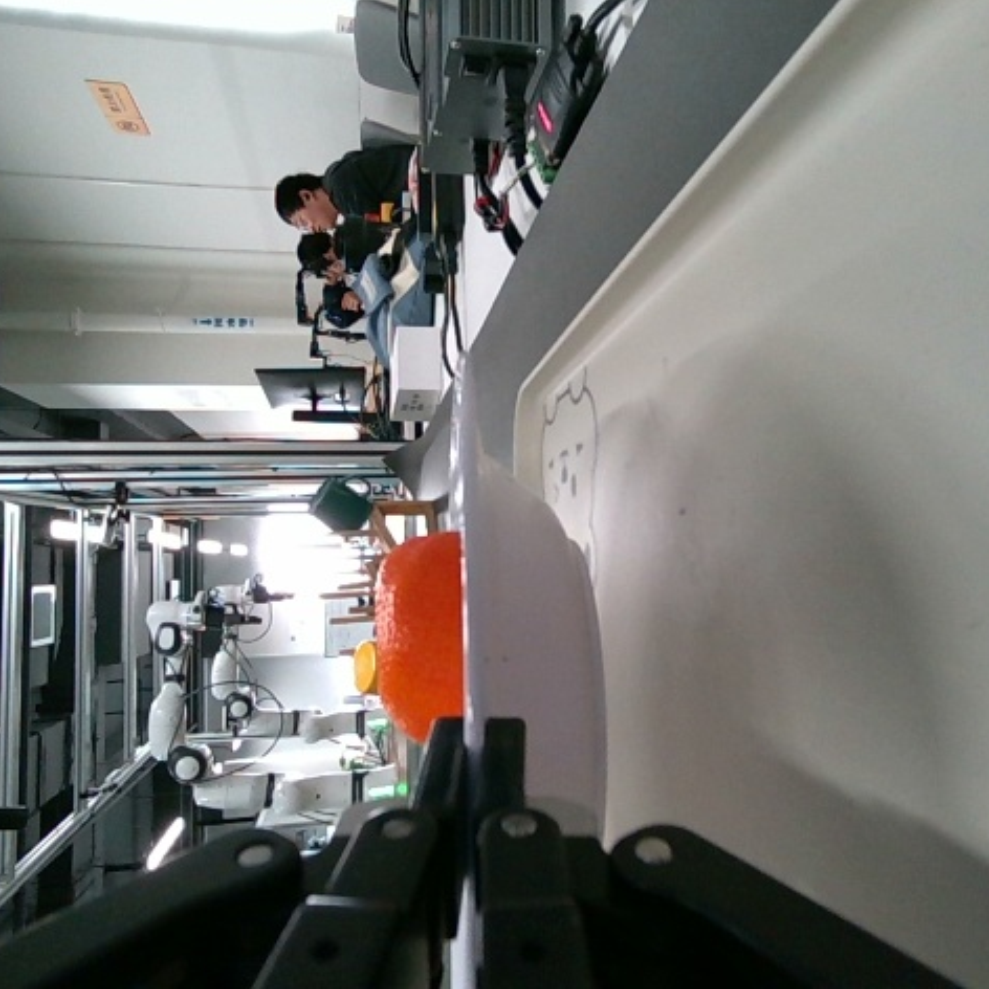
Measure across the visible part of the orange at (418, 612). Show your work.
Physical size ≈ 5.6 cm
Edge pixels: (418, 537), (418, 742)
Size in pixels = 742 − 537 = 205 px
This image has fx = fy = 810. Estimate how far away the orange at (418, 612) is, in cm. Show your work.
Depth = focal length × physical size ÷ size in pixels = 810 × 5.6 ÷ 205 = 22.1 cm
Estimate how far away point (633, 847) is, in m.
0.111
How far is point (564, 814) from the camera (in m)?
0.158
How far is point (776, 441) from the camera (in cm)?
18.1
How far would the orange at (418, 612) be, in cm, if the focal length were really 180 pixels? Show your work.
Depth = focal length × physical size ÷ size in pixels = 180 × 5.6 ÷ 205 = 4.9 cm
